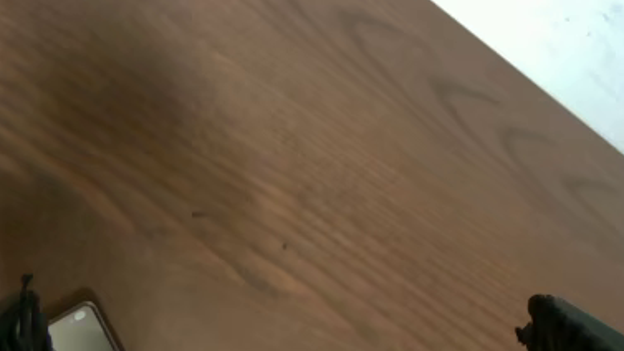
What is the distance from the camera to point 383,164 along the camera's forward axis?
433mm

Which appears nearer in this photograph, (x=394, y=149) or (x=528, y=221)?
(x=394, y=149)

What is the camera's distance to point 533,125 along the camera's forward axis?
586 millimetres

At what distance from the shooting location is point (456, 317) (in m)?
0.427

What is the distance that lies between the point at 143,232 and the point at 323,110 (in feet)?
0.564

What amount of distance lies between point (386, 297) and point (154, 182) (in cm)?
18.4

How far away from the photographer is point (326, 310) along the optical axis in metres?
0.361

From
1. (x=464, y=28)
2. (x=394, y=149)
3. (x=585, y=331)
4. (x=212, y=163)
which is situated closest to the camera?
(x=585, y=331)

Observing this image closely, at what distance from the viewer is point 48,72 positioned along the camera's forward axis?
302 mm

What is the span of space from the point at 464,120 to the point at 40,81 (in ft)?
1.217

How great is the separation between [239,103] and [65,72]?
114mm

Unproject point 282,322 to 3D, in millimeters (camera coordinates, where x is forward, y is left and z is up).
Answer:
(340, 19, -90)

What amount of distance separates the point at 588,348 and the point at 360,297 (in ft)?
1.006

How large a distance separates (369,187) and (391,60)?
134mm

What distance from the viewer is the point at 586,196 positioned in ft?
1.968

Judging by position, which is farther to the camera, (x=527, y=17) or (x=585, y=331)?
(x=527, y=17)

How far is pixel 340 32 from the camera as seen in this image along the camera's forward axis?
45.5 centimetres

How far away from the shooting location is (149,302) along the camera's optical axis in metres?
0.297

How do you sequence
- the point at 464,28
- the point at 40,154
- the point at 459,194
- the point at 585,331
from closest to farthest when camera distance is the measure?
the point at 585,331
the point at 40,154
the point at 459,194
the point at 464,28

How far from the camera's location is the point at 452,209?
465 mm

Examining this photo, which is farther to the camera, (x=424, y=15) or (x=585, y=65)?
(x=585, y=65)

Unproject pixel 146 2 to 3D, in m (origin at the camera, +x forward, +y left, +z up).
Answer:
(0.353, 0.112, 0.117)

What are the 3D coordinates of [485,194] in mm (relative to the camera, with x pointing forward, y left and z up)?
(497, -159, -17)
